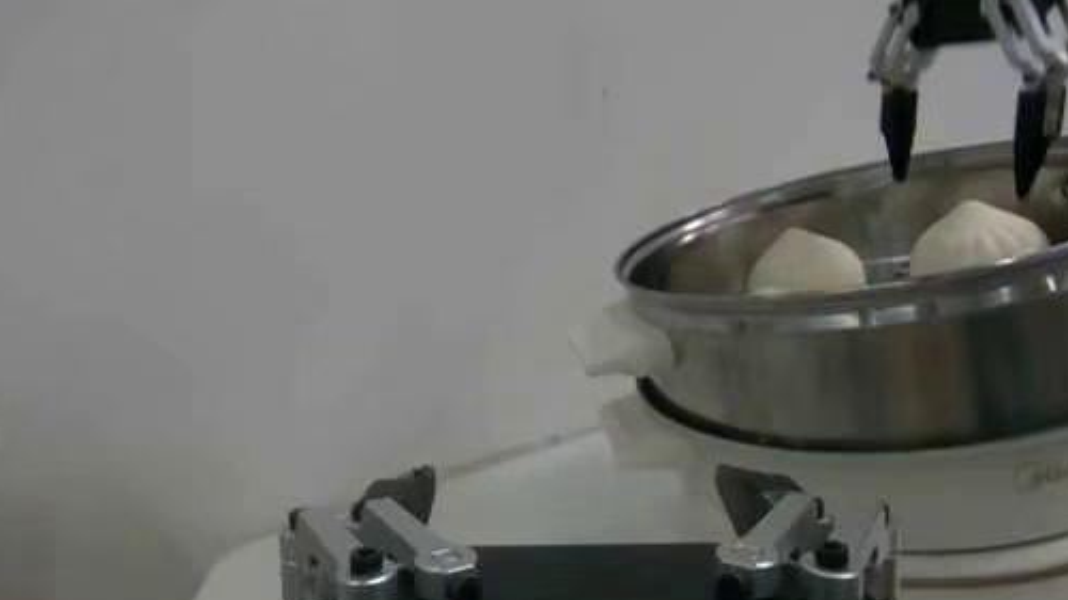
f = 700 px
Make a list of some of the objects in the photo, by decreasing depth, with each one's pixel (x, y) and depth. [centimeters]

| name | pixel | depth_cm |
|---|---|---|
| white plastic object | [799, 259] | 46.1 |
| white plastic object | [975, 233] | 42.2 |
| white plastic object | [616, 342] | 37.1 |

